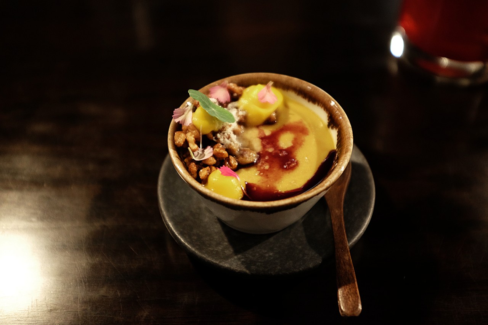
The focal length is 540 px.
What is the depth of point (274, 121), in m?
0.37
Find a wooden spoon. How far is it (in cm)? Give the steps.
Position in the image: (342, 248)
Opposite edges: (349, 162), (349, 314)
Size in pixels = 314 − 162 = 152 px
True size ≈ 8.9 cm
Depth = focal length × true size / size in pixels = 540 × 8.9 / 152 = 31.6 cm
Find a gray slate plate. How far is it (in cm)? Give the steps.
Position in the image: (263, 247)
Opposite edges: (167, 229), (367, 225)
Size in pixels = √((367 − 167)² + (229 − 225)²) = 200 px
True size ≈ 12.5 cm
Depth = focal length × true size / size in pixels = 540 × 12.5 / 200 = 33.8 cm
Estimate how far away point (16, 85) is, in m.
0.48
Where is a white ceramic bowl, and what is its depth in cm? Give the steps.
Position in the image: (280, 207)
Opposite edges: (197, 225), (332, 97)
Size in pixels = √((332 − 197)² + (225 − 97)²) = 186 px
True size ≈ 11.1 cm
Depth = focal length × true size / size in pixels = 540 × 11.1 / 186 = 32.2 cm
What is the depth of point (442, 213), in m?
0.37
